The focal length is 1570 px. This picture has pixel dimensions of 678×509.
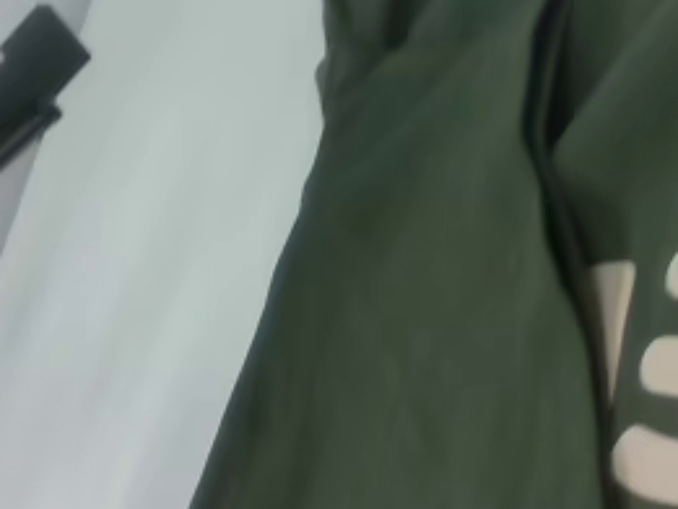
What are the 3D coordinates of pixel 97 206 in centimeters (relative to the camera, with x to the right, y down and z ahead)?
(-11.2, -2.3, 73.7)

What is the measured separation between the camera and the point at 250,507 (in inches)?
17.63

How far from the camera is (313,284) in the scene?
45.8 cm

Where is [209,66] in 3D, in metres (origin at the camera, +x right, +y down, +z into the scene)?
(-0.055, -0.080, 0.665)

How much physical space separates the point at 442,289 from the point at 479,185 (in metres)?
0.028

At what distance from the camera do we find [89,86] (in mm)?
822

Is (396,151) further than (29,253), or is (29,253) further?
(29,253)

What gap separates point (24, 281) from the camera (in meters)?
0.801

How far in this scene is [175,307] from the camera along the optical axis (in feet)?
1.983

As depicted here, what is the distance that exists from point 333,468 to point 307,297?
5.7 cm

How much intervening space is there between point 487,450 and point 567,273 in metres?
0.045

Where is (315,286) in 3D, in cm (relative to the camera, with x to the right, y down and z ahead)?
(-0.7, 0.9, 45.6)

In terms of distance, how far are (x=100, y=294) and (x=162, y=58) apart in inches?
4.54

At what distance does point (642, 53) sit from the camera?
361 mm

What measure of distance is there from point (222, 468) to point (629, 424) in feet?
0.539

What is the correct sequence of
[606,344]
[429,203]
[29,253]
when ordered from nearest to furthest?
[606,344]
[429,203]
[29,253]

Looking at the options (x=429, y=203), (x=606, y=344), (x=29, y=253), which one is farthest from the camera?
(x=29, y=253)

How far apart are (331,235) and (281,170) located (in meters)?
0.105

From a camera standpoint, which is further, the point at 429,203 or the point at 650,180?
the point at 429,203

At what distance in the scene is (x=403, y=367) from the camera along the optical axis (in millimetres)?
408

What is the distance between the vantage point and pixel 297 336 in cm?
45.6

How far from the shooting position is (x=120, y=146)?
2.414 feet

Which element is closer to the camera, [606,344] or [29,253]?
[606,344]
